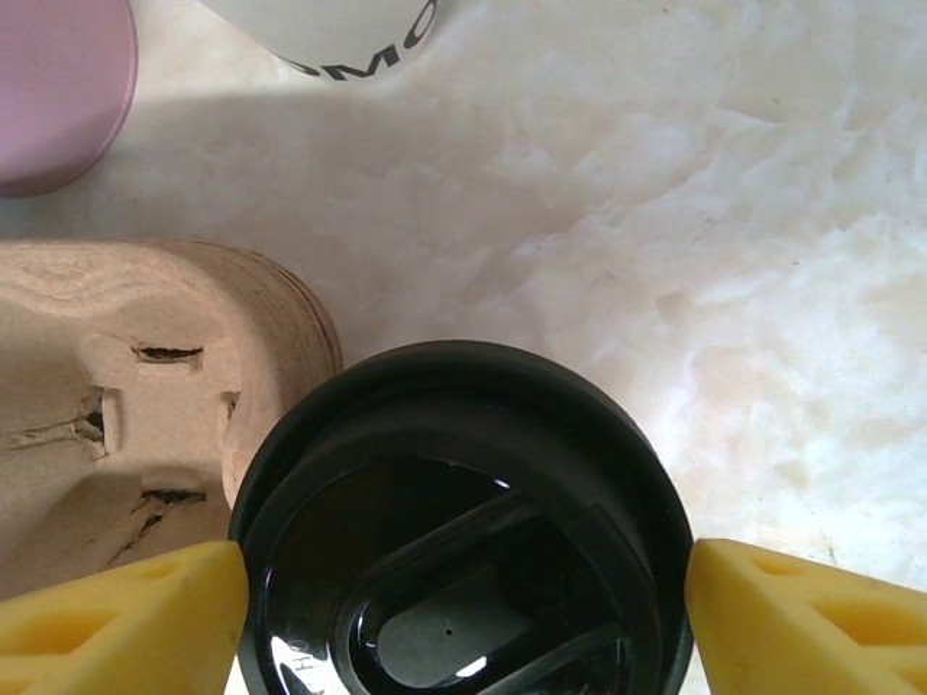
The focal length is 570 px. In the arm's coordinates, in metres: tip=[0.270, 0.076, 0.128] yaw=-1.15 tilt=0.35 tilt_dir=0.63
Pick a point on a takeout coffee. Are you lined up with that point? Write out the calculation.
Takeout coffee: pixel (461, 436)
Where the gripper would land: (467, 568)
Offset right in the image ≈ -0.001 m
Offset up in the image ≈ 0.023 m
Image right, in the arm's axes = (cos(yaw), sin(yaw)) = (cos(-1.15), sin(-1.15)) = (0.408, -0.913)
Image up, in the arm's axes = (-sin(yaw), cos(yaw)) = (0.913, 0.408)
Move = offset right × image right + offset up × image up = -0.001 × (0.408, -0.913) + 0.023 × (0.913, 0.408) = (0.021, 0.010) m
New position = tip + move = (0.270, 0.076) + (0.021, 0.010) = (0.291, 0.086) m
Distance to move = √(0.021² + 0.010²) = 0.023 m
Lined up (within 0.02 m)? 0.023 ≥ 0.02, so no
